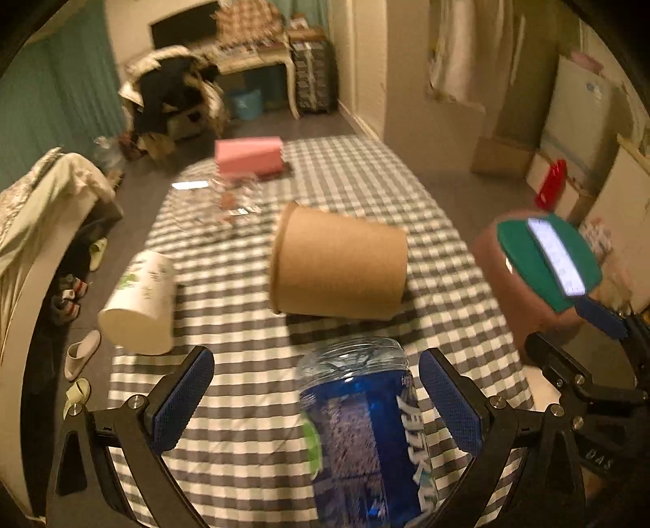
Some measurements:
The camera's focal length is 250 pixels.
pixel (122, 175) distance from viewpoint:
67.2 inches.
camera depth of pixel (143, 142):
53.0 inches.
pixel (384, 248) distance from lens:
6.2 inches.
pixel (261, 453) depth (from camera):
5.7 inches.
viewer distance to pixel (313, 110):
74.0 inches.
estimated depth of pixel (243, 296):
9.0 inches.
